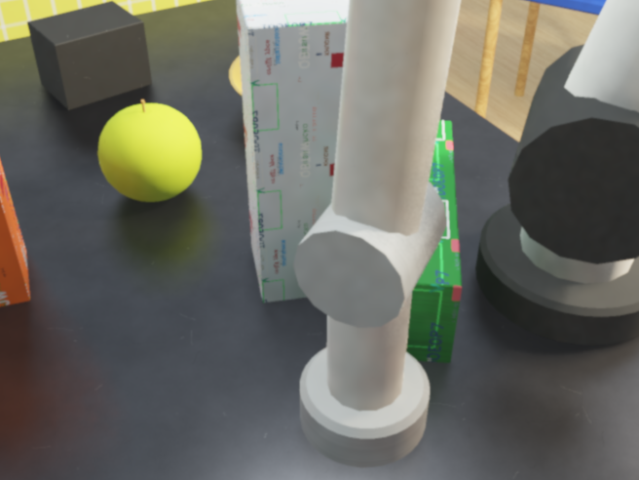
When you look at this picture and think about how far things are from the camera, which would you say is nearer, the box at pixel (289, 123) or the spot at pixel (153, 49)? the box at pixel (289, 123)
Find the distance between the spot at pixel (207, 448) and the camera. 49.1 centimeters
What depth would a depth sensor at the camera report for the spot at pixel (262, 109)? 49.3 centimeters
